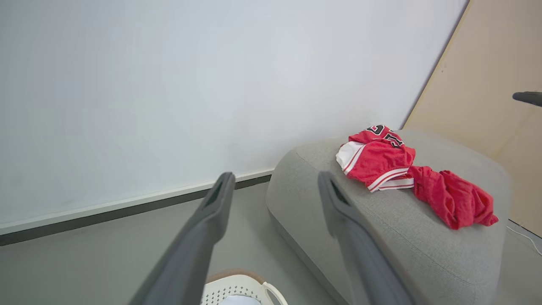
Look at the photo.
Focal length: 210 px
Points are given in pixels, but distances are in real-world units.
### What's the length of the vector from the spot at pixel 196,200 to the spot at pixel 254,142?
0.322 metres.

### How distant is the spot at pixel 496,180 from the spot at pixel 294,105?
0.749 metres.

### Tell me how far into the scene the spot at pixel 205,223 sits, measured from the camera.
0.076 metres.

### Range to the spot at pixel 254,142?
0.834 metres.

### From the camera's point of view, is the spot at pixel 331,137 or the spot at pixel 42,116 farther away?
The spot at pixel 331,137.

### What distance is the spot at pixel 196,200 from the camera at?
0.797 metres.

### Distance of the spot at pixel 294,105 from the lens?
0.852 metres.

